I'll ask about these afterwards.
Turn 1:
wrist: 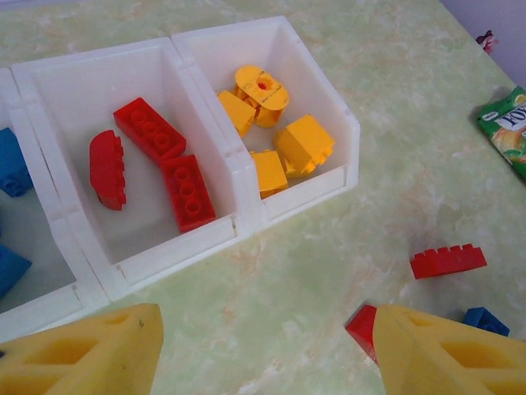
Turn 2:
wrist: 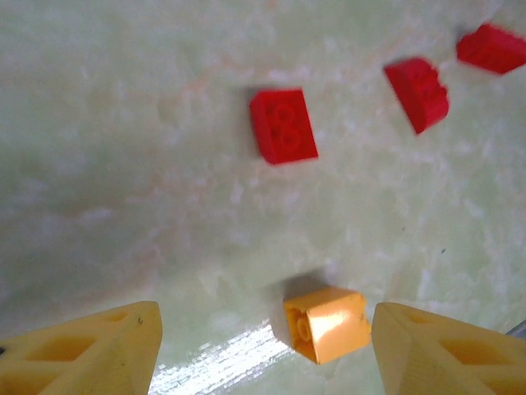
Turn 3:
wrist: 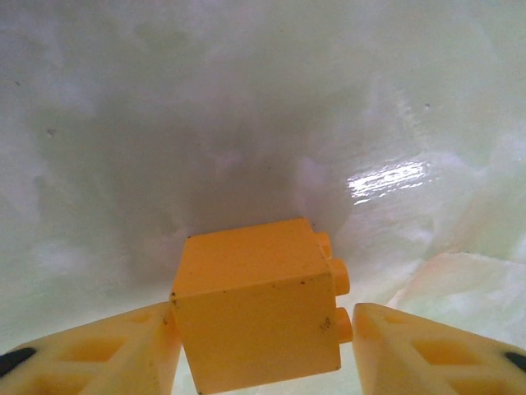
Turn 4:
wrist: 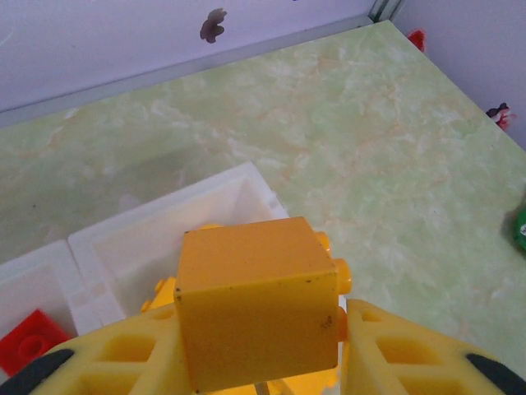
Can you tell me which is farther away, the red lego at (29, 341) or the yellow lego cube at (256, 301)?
the red lego
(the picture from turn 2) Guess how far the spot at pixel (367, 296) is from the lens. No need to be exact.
approx. 234 mm
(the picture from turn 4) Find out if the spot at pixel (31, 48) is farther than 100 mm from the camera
yep
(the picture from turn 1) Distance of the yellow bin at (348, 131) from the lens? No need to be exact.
approx. 297 mm
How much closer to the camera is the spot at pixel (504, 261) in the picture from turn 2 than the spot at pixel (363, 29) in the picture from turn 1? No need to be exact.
185 mm
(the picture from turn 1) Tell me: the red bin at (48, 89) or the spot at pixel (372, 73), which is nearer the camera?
the red bin at (48, 89)
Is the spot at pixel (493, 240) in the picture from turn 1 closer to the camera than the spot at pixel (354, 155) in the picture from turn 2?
nope
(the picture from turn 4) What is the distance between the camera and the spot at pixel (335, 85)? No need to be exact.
approx. 400 mm
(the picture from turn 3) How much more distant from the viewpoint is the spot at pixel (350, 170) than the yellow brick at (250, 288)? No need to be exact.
approx. 24 mm
